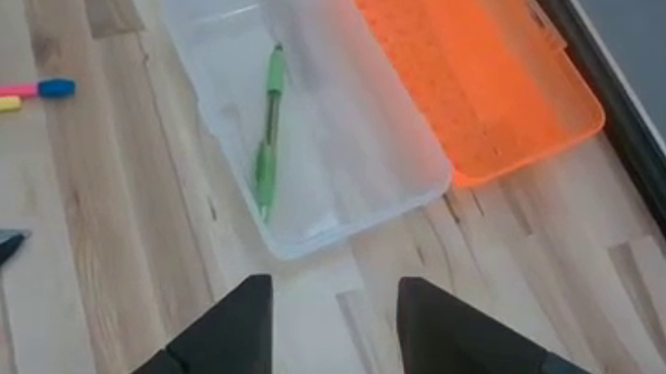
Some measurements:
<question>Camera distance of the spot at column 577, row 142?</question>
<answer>About 439 mm.</answer>
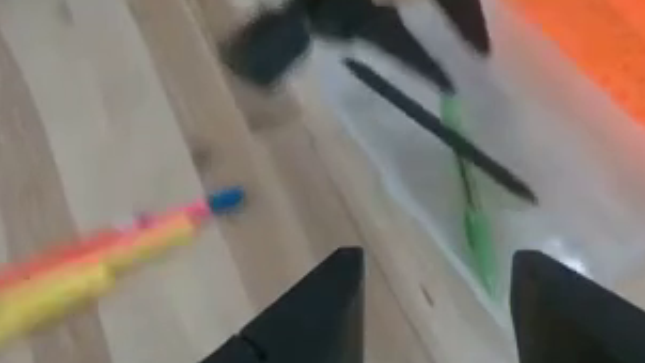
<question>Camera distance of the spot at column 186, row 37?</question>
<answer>About 530 mm.</answer>
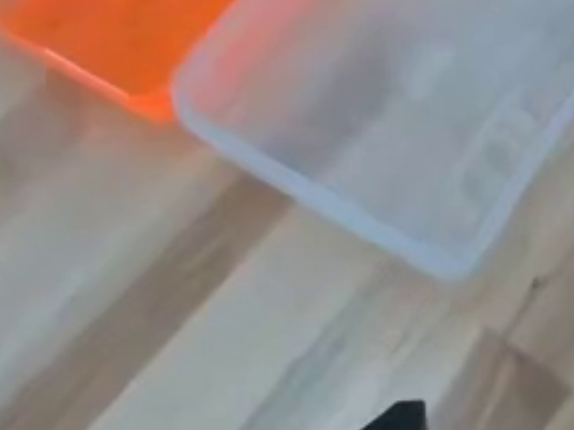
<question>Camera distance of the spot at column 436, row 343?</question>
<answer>About 281 mm.</answer>
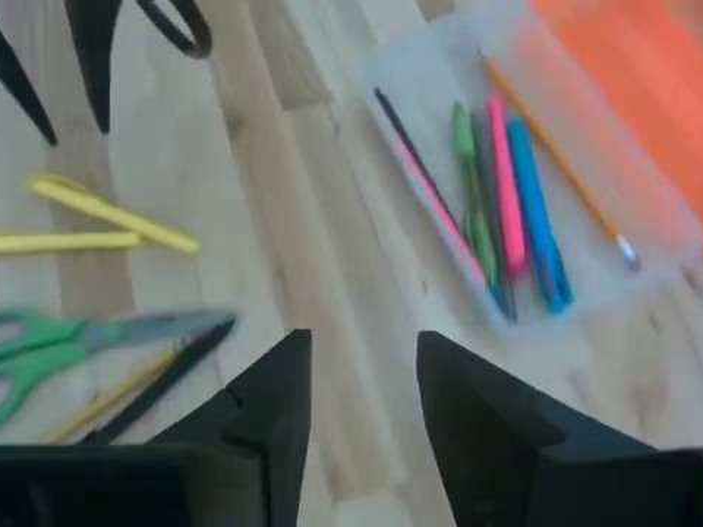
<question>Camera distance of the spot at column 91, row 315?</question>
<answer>About 295 mm.</answer>
